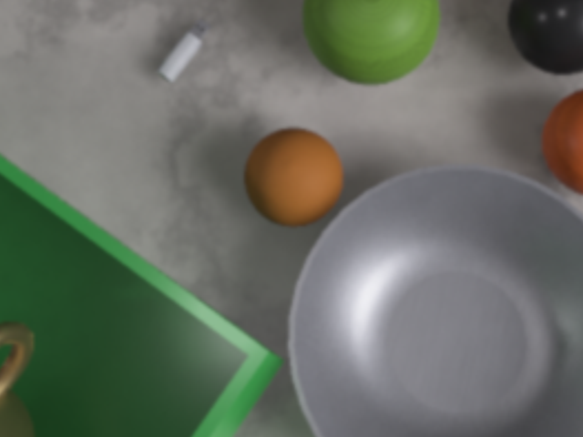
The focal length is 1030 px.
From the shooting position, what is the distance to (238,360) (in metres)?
0.60

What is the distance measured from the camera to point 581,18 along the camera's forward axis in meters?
0.56

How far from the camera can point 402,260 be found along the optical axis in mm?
603

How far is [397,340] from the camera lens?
0.60 metres
